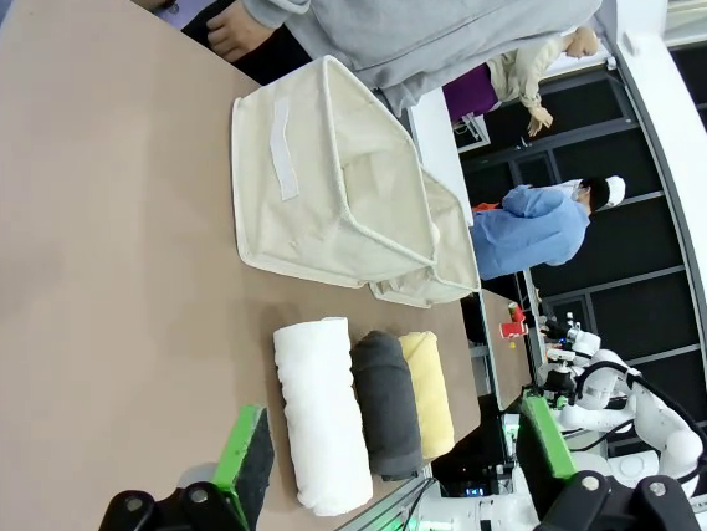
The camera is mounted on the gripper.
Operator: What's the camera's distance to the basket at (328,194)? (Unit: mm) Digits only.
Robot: 427
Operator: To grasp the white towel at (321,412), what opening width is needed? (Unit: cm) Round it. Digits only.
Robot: 8
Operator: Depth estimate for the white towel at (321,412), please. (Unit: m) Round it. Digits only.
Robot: 0.44
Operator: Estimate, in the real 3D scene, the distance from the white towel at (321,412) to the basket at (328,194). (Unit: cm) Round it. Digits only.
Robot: 22
